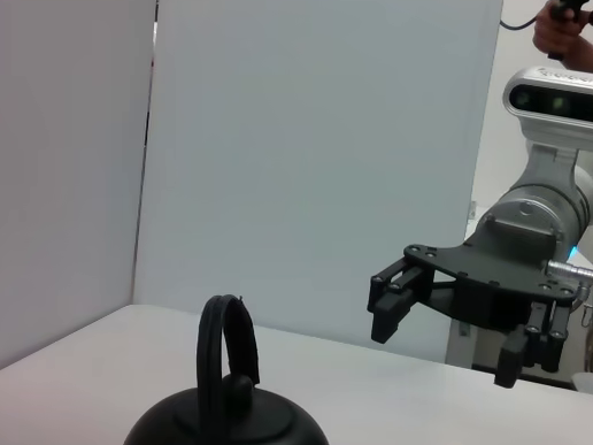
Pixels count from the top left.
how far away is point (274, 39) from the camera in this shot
80.7 cm
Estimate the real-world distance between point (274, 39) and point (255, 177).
16.3 cm
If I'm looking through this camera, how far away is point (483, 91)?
76.5 cm
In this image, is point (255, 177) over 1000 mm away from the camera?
no
